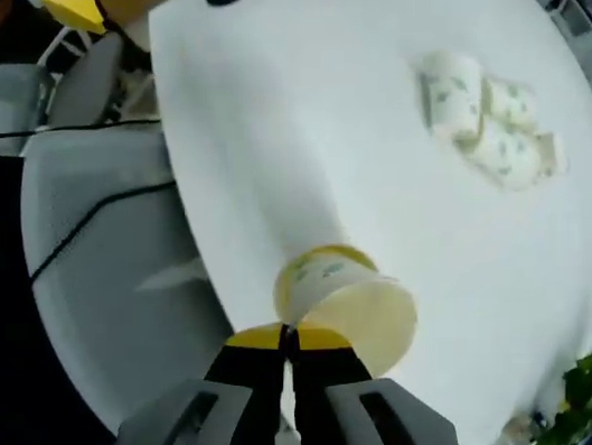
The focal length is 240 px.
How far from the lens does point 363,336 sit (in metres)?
0.100

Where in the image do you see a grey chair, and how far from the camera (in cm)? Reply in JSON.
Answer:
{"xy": [101, 226], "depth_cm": 16.9}

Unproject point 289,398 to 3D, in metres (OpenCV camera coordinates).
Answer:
(-0.006, 0.221, 0.238)

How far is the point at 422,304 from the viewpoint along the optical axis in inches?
8.93

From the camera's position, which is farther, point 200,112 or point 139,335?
point 200,112

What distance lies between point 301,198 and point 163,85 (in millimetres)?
234

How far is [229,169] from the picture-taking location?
233 millimetres

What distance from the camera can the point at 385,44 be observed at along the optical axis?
21.7cm

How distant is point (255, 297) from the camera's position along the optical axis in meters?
0.236

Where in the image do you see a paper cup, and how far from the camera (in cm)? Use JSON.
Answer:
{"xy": [347, 294], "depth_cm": 9.5}

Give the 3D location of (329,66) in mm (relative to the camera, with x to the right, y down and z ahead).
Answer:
(40, -174, 223)

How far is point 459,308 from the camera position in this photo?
22.4 centimetres

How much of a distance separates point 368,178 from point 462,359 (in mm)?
282

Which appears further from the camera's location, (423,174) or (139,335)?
(423,174)

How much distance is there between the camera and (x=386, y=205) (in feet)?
0.740

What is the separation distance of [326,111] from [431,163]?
126mm

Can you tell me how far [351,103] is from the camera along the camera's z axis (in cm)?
22.3

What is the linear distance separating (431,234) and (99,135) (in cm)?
36.9
